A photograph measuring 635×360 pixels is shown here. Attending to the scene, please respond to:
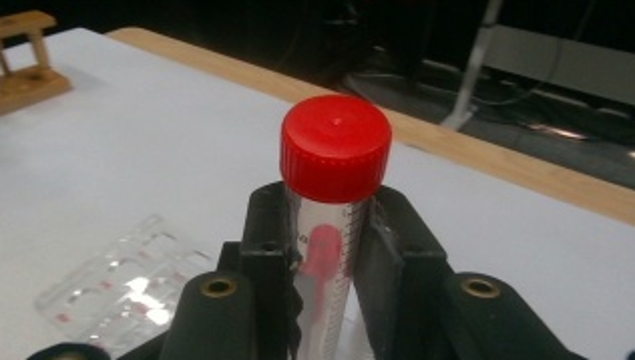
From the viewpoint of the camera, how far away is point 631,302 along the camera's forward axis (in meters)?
0.32

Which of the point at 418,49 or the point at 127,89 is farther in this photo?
the point at 418,49

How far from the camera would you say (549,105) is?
198.1 centimetres

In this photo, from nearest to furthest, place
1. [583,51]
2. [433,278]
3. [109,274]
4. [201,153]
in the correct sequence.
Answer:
[433,278]
[109,274]
[201,153]
[583,51]

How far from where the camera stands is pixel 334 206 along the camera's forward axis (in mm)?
74

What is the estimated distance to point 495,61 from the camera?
169.3 cm

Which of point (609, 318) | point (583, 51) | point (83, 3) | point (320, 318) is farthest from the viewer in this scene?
point (583, 51)

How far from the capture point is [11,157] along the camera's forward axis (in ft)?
1.27

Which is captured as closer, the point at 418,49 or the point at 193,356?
the point at 193,356

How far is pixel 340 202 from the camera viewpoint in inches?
2.87

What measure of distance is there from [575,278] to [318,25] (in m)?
1.51

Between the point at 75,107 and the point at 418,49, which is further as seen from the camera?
the point at 418,49

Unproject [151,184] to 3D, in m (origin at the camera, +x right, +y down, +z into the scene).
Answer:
(-0.146, 0.004, 0.374)

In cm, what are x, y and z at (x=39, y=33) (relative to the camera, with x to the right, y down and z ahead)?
(-30.2, -16.0, 45.4)

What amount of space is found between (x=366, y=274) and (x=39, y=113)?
19.23 inches

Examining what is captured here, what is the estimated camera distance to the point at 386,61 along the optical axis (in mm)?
2275

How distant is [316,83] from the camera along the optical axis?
6.101 ft

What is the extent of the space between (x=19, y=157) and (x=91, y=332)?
28.9 cm

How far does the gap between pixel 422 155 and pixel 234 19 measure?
145.3 centimetres

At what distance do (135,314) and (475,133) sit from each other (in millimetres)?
1709

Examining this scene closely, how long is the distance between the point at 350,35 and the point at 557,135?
93.9 cm

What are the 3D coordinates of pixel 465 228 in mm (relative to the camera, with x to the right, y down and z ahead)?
(119, 40, 365)

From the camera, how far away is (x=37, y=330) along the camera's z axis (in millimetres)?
251
